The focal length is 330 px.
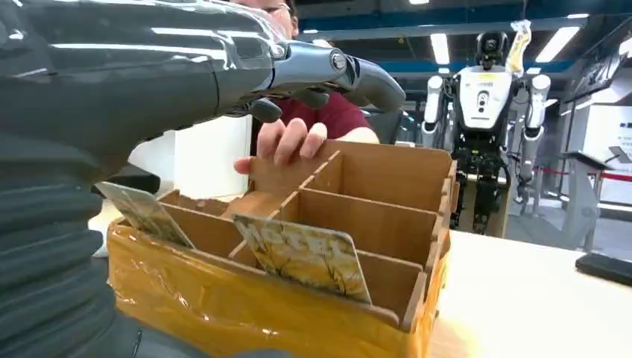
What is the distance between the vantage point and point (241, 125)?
71.3cm

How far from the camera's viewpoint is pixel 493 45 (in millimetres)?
1908

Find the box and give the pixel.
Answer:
(224, 314)
